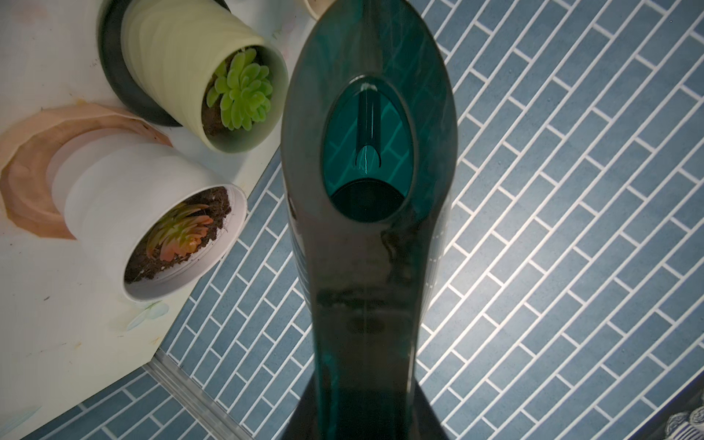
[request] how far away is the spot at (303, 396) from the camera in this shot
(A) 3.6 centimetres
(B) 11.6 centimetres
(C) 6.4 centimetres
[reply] (C)
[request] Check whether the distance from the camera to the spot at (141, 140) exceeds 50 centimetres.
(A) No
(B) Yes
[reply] (A)
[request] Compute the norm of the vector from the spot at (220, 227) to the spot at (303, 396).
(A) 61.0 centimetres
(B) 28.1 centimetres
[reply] (B)
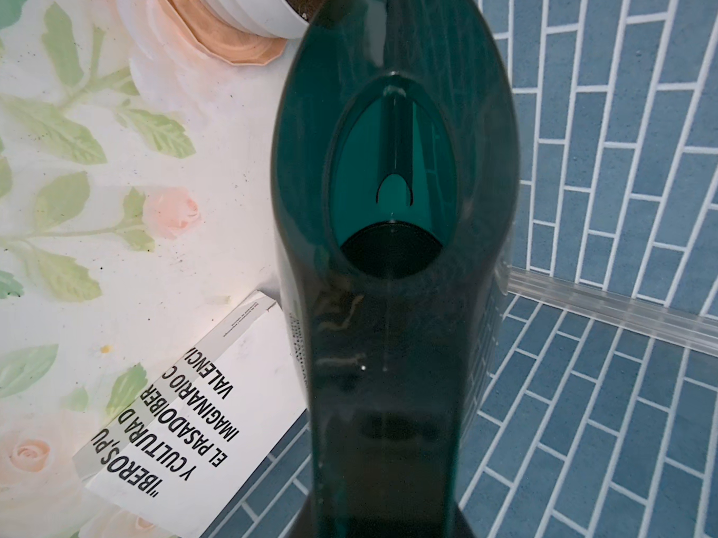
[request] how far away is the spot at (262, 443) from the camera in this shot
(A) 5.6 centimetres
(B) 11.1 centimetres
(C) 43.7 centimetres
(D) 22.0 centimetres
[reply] (C)
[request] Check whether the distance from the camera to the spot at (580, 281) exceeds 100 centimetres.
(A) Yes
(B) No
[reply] (B)
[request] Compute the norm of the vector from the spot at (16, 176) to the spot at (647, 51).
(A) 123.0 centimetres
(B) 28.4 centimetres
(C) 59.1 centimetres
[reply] (C)
